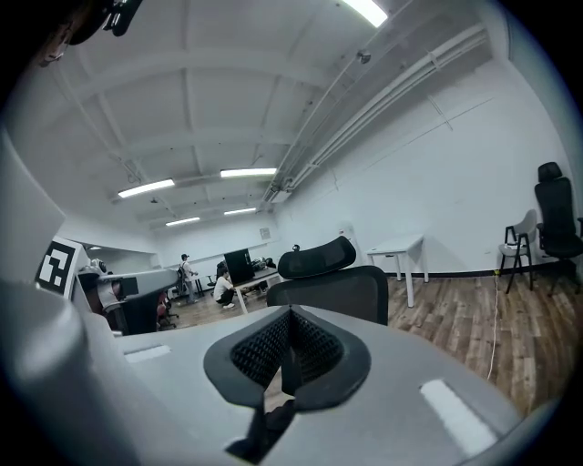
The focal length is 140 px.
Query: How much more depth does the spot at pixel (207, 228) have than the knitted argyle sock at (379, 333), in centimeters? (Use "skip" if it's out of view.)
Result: skip
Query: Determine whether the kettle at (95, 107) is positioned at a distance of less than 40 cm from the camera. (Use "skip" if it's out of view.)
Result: skip
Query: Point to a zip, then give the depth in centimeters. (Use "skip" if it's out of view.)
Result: skip
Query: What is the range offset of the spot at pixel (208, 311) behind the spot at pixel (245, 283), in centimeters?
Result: 96 cm
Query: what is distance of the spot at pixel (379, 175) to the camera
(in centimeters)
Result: 217 cm
